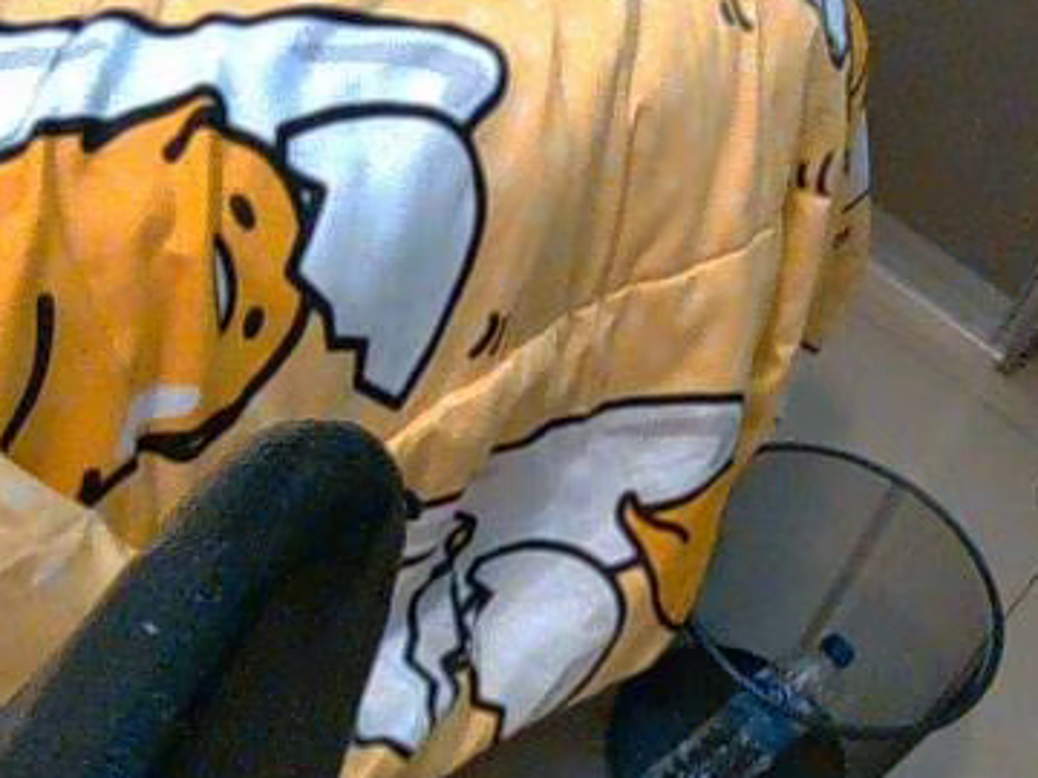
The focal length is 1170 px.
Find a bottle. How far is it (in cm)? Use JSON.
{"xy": [719, 762], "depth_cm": 88.8}
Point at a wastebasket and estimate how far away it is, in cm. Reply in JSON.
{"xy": [840, 554], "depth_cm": 91.4}
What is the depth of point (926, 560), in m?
0.869
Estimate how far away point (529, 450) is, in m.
0.577
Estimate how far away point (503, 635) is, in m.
0.611
